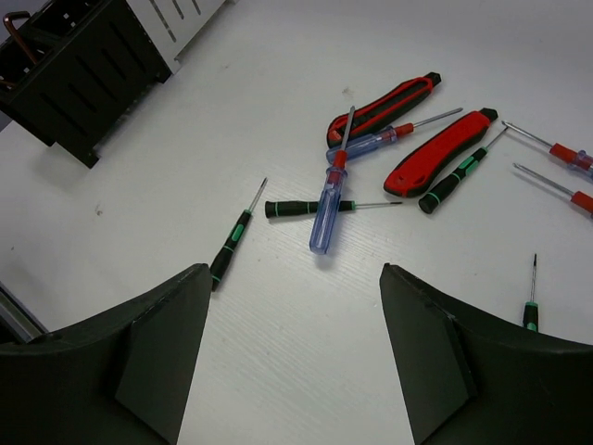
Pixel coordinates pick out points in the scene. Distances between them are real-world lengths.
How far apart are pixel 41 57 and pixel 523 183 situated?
578 millimetres

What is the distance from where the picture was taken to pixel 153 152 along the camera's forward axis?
491mm

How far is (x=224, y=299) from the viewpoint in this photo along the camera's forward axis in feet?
1.246

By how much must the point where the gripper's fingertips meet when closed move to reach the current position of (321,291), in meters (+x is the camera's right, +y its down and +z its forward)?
(0.028, 0.049, 0.214)

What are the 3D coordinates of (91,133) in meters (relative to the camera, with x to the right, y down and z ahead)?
(-0.270, -0.116, 0.484)

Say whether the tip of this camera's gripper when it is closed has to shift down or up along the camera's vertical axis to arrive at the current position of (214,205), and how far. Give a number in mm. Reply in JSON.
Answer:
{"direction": "up", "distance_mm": 39}

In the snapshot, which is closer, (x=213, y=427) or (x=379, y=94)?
(x=213, y=427)

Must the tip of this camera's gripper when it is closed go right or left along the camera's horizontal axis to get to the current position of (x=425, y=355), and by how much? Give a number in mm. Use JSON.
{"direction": "right", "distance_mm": 35}

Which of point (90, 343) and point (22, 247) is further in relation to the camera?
point (22, 247)

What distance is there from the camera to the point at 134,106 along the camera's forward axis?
0.540m

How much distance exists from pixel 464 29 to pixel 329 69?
0.599ft

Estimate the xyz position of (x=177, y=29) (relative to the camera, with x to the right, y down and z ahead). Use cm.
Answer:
(-16.9, -27.9, 52.7)

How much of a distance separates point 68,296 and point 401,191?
15.51 inches

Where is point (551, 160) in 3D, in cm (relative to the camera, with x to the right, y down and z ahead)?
(26.6, -6.2, 37.1)

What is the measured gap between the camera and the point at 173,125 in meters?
0.505

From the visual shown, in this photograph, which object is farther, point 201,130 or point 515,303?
point 201,130

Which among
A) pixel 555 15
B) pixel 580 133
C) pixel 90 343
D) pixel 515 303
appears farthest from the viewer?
pixel 555 15

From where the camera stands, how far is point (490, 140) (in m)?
0.395

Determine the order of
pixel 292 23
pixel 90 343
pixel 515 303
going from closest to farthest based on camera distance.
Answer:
pixel 90 343 → pixel 515 303 → pixel 292 23

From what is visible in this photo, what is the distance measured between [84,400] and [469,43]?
542 mm

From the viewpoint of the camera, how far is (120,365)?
7.6 centimetres

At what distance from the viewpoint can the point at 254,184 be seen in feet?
1.425

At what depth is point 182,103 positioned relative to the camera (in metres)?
0.522

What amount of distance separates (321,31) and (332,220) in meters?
0.317

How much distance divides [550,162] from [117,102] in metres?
0.532

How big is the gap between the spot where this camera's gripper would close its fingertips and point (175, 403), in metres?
0.064

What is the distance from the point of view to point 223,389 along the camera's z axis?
0.341 metres
